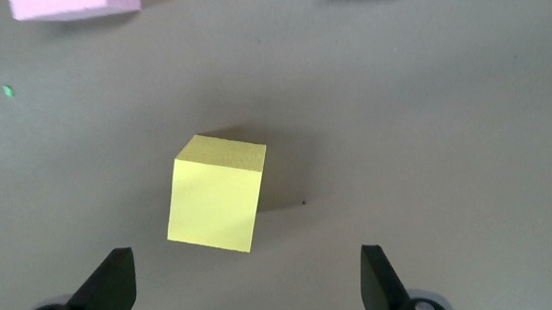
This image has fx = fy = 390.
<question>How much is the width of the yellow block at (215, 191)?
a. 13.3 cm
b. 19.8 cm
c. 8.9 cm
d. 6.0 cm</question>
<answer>d. 6.0 cm</answer>
